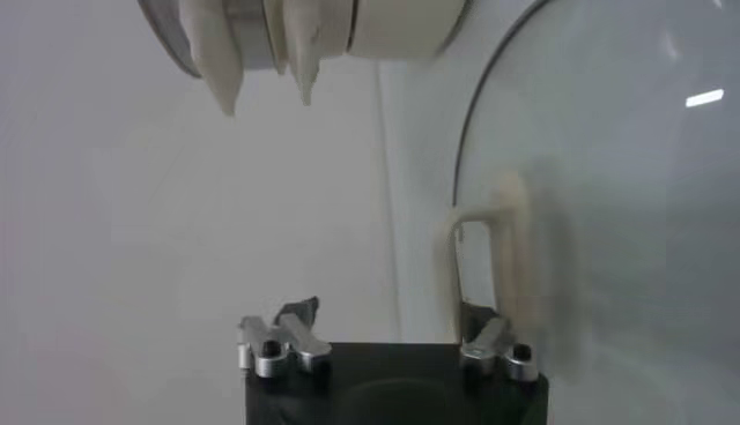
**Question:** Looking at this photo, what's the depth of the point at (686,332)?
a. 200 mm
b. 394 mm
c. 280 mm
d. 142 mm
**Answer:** d.

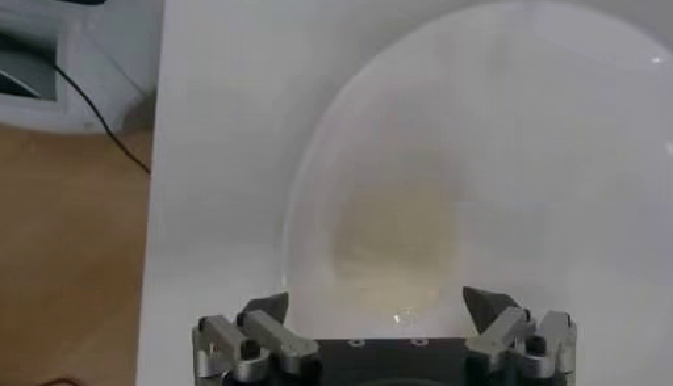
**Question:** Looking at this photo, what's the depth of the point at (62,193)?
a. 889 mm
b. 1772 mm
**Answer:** a.

